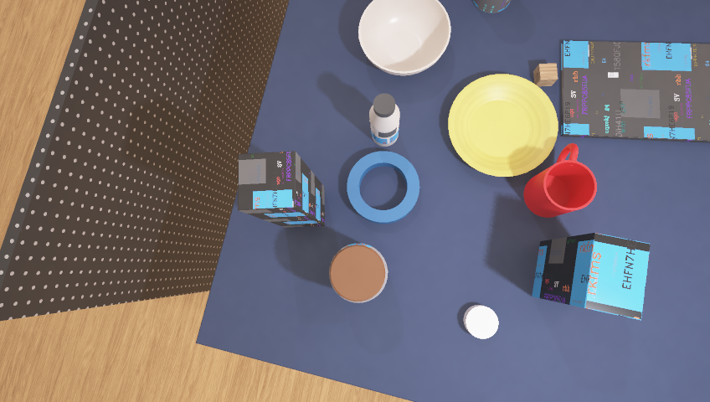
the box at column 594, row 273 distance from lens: 467 millimetres.
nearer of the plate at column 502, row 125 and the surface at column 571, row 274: The surface at column 571, row 274.
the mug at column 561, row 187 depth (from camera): 651 millimetres.
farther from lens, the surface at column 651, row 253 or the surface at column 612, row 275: The surface at column 651, row 253.
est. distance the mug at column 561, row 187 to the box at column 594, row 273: 218 millimetres.
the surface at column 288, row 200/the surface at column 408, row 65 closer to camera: The surface at column 288, row 200.
